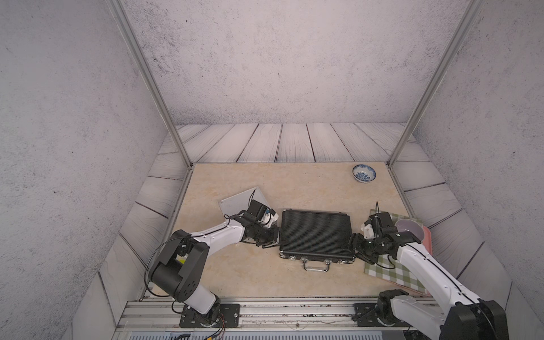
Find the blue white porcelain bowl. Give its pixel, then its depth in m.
(365, 174), 1.157 m
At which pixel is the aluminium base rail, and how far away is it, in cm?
(228, 316), 74.0 cm
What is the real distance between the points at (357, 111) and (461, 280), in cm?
79.8
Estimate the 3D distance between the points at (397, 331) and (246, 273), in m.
0.56
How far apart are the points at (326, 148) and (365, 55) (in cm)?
48.3
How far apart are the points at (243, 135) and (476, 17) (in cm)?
99.2
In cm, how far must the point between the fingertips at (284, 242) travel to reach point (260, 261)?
13.0
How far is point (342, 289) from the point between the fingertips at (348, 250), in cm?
14.1
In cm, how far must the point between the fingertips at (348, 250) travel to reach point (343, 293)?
15.5
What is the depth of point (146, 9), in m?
0.73
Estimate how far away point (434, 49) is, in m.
0.82
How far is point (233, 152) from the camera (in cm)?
122.7
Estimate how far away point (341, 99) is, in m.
0.98
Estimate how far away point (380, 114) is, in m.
1.04
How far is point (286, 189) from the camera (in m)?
1.12
